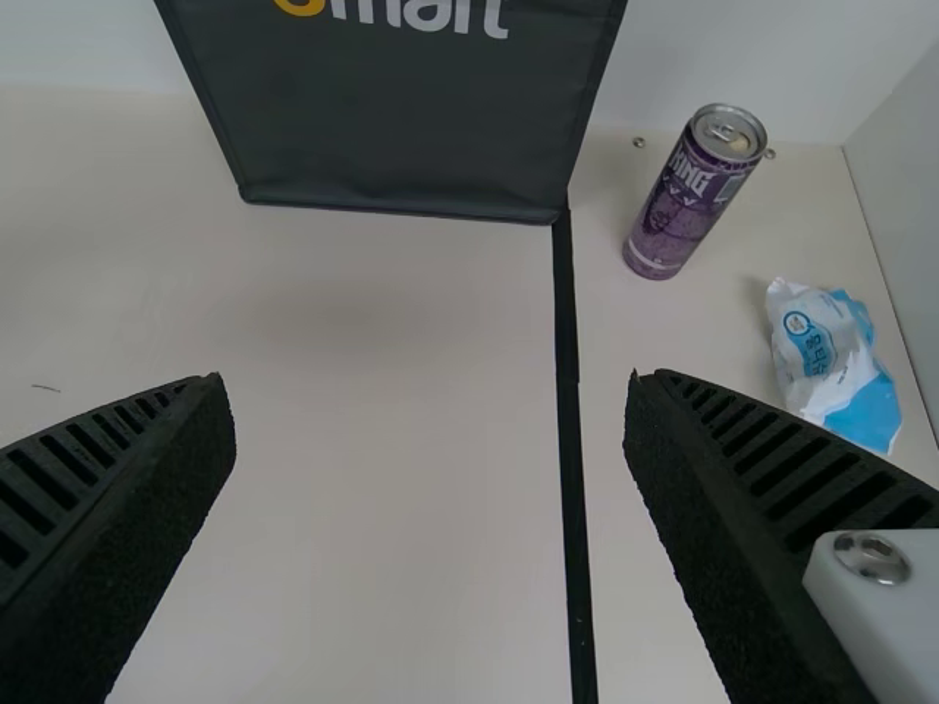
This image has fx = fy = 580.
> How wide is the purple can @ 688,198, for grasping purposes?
55 mm.
